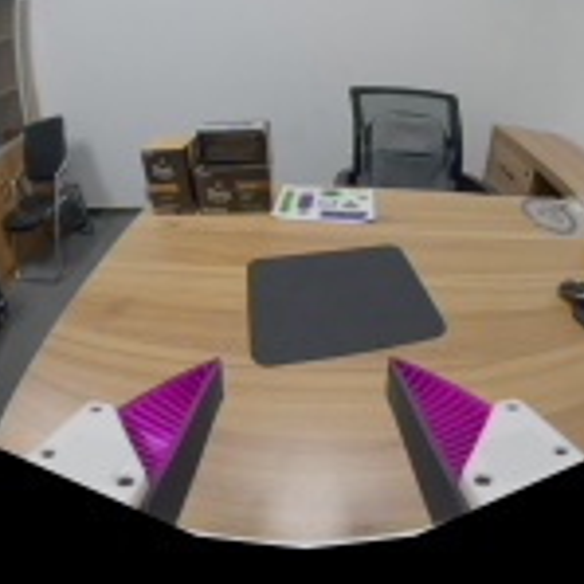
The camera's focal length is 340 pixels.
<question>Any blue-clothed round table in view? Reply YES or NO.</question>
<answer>NO.</answer>
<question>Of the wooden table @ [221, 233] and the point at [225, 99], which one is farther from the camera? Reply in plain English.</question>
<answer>I'd go with the point at [225, 99].</answer>
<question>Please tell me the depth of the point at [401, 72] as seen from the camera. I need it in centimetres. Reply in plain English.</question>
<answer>It's roughly 140.1 centimeters from the lens.</answer>
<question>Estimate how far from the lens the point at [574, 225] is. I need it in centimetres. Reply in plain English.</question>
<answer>59.0 centimeters.</answer>
